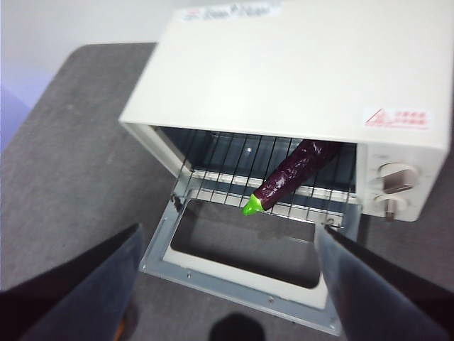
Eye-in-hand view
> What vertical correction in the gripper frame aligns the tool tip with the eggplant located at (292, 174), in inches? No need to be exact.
Down: 3 inches
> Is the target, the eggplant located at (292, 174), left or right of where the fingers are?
Right
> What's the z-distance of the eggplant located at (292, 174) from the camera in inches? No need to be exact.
16 inches
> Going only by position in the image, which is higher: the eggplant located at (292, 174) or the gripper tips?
The eggplant located at (292, 174)
